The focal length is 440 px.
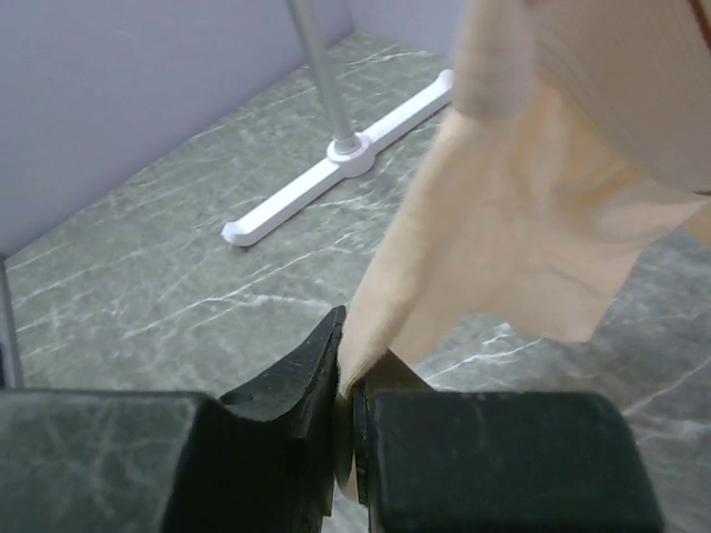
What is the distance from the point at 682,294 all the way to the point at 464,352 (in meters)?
0.182

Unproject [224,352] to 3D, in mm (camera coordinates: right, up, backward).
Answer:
(-140, -89, -440)

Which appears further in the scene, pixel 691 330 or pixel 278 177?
pixel 278 177

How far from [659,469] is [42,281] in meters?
0.720

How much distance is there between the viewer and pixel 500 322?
381 mm

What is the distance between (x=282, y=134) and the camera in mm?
657

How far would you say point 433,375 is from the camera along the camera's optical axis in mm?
367

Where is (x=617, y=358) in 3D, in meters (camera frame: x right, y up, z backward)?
(0.197, -0.073, -0.337)

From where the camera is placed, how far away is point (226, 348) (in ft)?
1.452

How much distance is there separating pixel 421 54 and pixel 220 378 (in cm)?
56.7

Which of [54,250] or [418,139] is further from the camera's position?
[54,250]

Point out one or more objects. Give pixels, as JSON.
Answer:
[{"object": "dangling cream underwear", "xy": [522, 222]}]

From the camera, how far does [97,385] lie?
1.504 ft

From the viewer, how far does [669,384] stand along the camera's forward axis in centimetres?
31.6

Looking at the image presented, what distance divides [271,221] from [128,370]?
0.224 m

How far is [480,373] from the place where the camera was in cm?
35.9

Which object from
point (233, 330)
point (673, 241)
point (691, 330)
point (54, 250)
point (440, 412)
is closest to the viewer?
point (440, 412)

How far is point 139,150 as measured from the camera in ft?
2.314
